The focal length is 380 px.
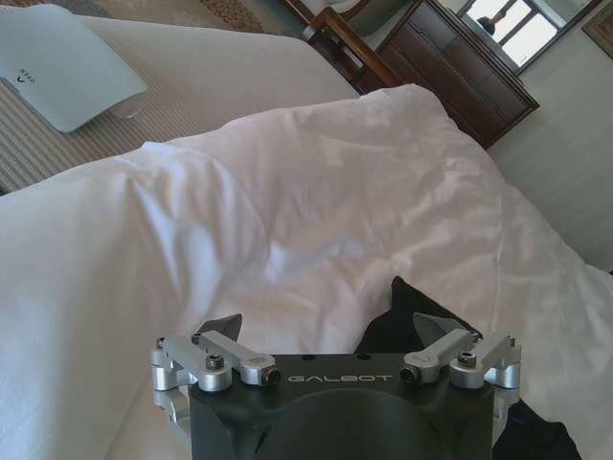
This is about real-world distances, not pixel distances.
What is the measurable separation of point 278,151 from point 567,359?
0.667 metres

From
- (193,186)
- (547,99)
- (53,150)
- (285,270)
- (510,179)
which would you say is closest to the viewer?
(193,186)

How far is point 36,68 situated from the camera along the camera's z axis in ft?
1.708

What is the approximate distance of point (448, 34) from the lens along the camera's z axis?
2641mm

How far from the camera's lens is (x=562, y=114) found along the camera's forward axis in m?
2.919

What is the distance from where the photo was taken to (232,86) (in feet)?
2.961

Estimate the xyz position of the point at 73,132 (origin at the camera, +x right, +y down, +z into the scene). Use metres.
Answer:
(-0.331, -0.144, 0.528)

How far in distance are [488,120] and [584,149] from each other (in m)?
0.899

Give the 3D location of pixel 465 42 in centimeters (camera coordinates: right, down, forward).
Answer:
(109.7, -134.7, 262.1)

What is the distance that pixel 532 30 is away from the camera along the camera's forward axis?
2.778 metres

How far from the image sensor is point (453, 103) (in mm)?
2786

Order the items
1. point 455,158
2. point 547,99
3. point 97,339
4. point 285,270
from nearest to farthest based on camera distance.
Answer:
point 97,339 < point 285,270 < point 455,158 < point 547,99

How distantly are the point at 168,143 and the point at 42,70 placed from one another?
11.92 inches

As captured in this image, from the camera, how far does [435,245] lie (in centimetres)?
63.1

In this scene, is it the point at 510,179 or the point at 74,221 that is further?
the point at 510,179

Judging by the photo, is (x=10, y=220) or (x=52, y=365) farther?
(x=10, y=220)

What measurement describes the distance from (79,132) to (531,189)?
11.432ft

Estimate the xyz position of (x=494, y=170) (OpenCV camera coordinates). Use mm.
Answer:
(677, -237, 1365)

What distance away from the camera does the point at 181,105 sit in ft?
2.392

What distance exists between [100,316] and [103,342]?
0.015 metres

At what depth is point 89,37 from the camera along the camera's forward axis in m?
0.569

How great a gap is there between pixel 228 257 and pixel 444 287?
1.233 ft

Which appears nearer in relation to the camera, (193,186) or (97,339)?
(97,339)
